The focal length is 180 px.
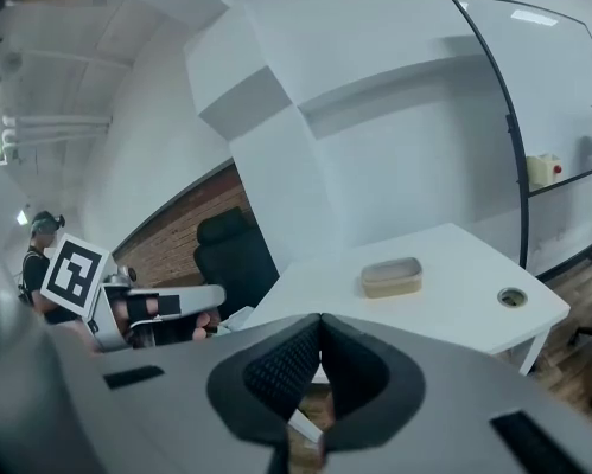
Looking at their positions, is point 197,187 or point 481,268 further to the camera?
point 197,187

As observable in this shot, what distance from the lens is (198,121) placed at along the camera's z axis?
94.0 centimetres

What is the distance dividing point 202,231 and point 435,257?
3.868ft

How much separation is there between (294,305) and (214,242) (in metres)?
0.757

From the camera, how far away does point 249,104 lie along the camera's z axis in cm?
67.5

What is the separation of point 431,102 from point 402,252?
2.513ft

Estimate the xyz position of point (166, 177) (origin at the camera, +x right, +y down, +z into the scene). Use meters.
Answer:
(-0.972, -0.428, 1.172)

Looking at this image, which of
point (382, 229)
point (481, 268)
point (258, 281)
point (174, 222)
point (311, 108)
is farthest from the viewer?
point (174, 222)

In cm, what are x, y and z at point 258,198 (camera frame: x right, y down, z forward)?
(-19.3, -19.2, 88.9)

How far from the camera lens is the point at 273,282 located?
104.4cm

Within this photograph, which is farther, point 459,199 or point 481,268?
point 459,199

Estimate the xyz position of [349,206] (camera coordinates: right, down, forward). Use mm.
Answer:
(283, -162, 917)

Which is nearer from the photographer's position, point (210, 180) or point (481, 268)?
point (481, 268)

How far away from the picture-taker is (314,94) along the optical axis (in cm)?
65.5

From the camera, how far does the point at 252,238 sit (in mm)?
1066

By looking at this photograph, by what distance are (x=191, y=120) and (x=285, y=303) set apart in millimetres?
1211

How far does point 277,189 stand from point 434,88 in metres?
0.947

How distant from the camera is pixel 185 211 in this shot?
1.391 metres

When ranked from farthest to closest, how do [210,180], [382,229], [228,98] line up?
[210,180] > [382,229] > [228,98]

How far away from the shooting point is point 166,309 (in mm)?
165

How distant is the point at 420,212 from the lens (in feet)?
2.578

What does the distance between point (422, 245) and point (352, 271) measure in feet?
0.911

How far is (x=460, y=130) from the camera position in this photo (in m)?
0.572
